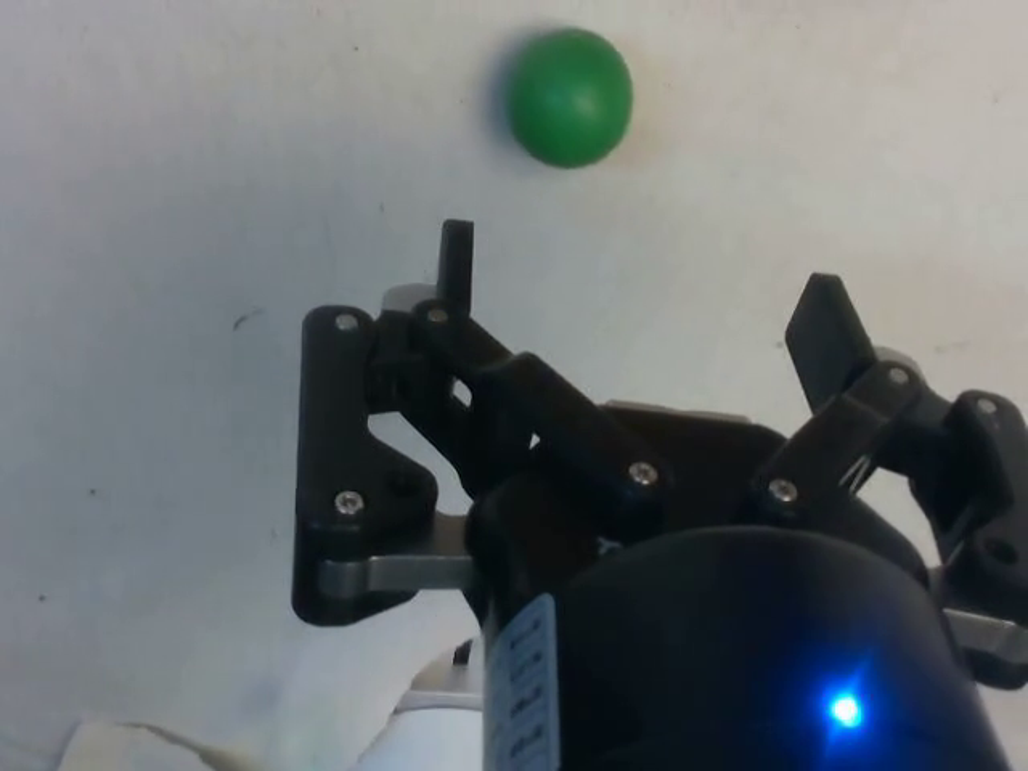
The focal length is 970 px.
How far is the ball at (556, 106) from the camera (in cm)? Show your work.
Physical size ~ 4.3 cm
Opposite edges: (518, 144), (614, 49)
Apparent size = sqrt((614 - 518)**2 + (144 - 49)**2) = 135 px
Distance from the camera = focal length * physical size / apparent size = 970 * 4.3 / 135 = 30.9 cm
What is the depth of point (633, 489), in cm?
13.4
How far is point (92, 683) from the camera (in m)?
0.55
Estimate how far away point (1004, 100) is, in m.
0.35
